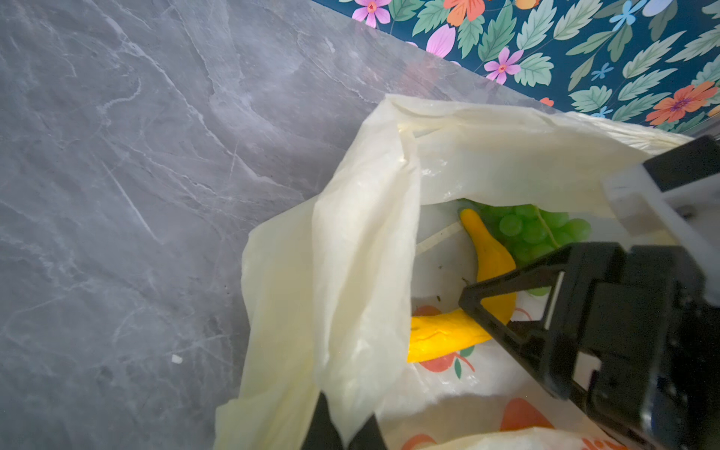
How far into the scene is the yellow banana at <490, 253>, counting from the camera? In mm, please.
227 millimetres.
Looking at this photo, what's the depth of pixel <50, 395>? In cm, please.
11.9 centimetres.
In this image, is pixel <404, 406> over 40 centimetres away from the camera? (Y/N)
N.
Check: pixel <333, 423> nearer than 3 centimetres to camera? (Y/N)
N.
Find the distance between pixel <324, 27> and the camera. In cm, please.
31.9 centimetres.
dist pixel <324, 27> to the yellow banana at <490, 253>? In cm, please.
31.7 centimetres.
